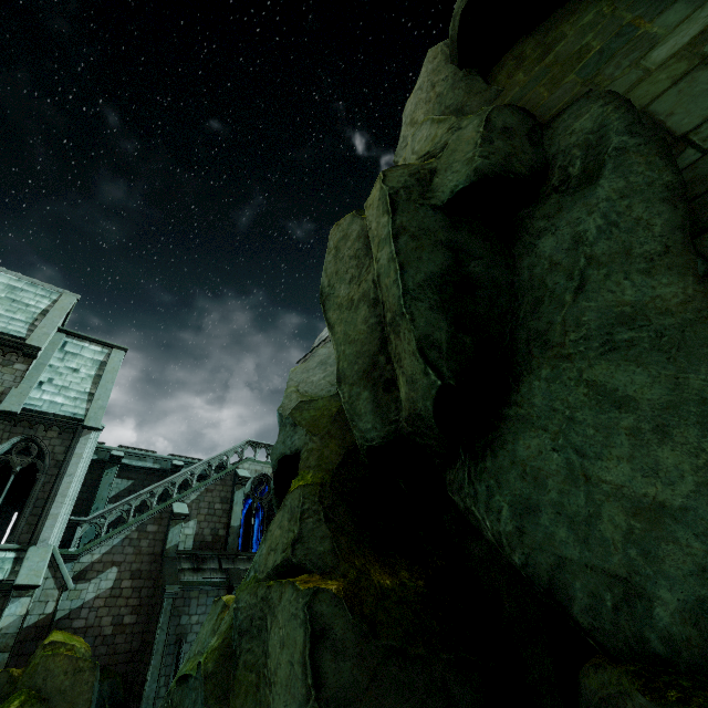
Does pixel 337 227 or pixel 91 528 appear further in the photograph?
pixel 91 528

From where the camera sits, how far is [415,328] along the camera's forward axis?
448cm

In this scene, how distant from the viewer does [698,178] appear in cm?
386

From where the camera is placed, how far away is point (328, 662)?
4.02m

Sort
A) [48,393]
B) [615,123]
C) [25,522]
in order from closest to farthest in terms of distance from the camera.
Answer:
1. [615,123]
2. [25,522]
3. [48,393]

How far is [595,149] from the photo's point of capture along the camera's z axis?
4832 mm

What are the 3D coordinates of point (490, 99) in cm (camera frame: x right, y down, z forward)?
(277, -517, 718)

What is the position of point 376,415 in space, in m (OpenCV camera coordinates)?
(0.34, 0.91, 5.25)

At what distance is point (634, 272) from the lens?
3875mm

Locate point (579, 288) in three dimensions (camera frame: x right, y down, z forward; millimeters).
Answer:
(2608, -763, 4102)

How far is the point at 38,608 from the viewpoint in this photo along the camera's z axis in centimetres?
1357

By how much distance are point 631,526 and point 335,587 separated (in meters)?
3.33

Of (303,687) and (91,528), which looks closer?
(303,687)

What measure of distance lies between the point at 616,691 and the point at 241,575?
1940cm

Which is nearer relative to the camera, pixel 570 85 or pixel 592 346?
pixel 592 346

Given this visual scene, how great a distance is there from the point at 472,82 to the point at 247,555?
22.4m

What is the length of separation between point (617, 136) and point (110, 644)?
2273cm

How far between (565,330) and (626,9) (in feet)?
17.6

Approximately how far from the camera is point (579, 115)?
5.28 m

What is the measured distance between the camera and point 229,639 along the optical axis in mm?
5562

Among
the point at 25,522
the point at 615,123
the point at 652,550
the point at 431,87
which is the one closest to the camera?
the point at 652,550

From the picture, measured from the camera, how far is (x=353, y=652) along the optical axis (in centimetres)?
407

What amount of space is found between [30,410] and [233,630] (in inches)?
652
